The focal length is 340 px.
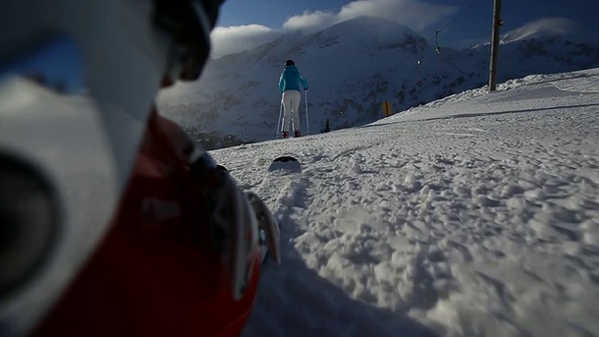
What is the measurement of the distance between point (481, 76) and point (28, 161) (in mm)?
73889

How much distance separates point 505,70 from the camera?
7110 cm

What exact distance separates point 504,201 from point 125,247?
1.11 meters

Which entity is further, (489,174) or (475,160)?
(475,160)

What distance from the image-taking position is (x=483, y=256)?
2.69ft

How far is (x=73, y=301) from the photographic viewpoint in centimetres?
36

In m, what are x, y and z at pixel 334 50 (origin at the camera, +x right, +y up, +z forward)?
(7.89, 26.69, 77.58)

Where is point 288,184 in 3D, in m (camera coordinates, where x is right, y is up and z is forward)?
(-0.05, -0.08, 1.66)

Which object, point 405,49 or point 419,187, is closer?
point 419,187

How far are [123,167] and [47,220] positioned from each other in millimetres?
86

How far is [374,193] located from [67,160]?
3.88 ft

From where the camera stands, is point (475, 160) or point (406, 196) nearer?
point (406, 196)

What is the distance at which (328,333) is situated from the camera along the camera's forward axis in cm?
69

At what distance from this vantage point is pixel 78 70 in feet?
1.02

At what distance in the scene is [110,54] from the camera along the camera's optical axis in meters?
0.35

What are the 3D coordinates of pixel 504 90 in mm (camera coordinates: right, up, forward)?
(4243, 1609, 7136)

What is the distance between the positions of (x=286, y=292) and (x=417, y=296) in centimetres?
30

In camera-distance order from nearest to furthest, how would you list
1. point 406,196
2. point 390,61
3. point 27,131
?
point 27,131, point 406,196, point 390,61

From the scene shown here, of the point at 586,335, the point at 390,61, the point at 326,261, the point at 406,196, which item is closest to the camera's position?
the point at 586,335

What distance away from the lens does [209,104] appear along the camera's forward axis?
2659 inches

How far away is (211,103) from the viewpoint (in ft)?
224

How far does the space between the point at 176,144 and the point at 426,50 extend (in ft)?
277

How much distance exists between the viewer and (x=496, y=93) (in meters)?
6.92
